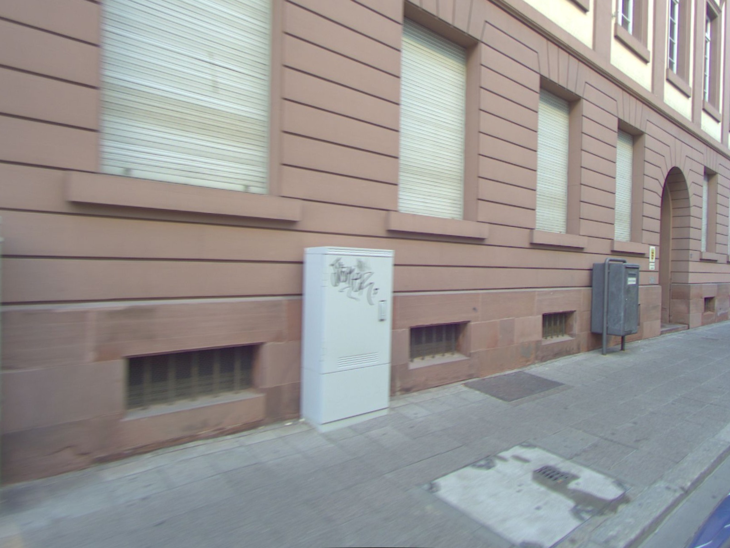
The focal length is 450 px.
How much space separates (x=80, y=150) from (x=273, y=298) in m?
1.67

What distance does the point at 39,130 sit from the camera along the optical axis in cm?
284

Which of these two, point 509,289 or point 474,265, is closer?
point 474,265

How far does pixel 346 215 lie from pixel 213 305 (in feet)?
4.86

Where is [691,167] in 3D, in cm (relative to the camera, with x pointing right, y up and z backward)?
(783, 245, -1059)

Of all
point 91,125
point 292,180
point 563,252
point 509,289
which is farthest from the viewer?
point 563,252

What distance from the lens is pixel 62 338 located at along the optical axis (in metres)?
2.91

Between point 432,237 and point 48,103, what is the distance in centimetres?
357

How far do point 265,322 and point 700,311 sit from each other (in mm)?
11925

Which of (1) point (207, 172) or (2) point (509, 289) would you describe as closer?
(1) point (207, 172)

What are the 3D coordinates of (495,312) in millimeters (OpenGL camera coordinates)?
(1675, -473, -5758)

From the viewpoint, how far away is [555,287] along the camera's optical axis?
22.0ft

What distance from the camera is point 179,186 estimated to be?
331cm

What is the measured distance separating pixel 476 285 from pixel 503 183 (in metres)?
1.37

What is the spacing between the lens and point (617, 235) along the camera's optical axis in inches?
319

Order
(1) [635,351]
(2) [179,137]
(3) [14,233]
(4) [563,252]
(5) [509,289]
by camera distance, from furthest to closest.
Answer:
(1) [635,351] > (4) [563,252] > (5) [509,289] > (2) [179,137] > (3) [14,233]

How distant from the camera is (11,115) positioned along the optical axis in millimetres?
2753

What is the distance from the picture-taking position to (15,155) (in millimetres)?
2777

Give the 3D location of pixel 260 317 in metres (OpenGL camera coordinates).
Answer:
(-0.86, -0.34, -3.76)

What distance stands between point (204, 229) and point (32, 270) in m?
1.09

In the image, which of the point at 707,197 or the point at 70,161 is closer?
the point at 70,161

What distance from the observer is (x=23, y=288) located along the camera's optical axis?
9.28ft

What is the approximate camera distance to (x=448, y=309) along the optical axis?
5.18m
